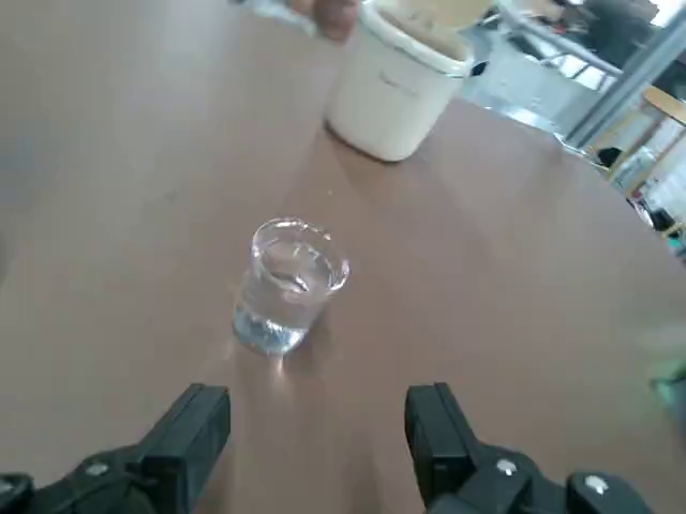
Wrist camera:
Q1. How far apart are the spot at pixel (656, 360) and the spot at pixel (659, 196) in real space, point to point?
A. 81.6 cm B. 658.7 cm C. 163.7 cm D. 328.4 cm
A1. D.

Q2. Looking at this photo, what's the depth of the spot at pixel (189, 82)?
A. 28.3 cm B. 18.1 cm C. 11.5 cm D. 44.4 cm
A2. D.

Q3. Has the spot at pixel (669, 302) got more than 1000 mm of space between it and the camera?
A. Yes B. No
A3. B.

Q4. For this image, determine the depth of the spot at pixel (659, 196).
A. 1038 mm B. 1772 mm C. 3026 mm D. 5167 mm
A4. C.

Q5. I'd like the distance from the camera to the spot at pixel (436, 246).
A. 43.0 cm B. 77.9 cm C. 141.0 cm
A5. A.

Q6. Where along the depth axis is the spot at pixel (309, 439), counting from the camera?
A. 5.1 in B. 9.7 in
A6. B.

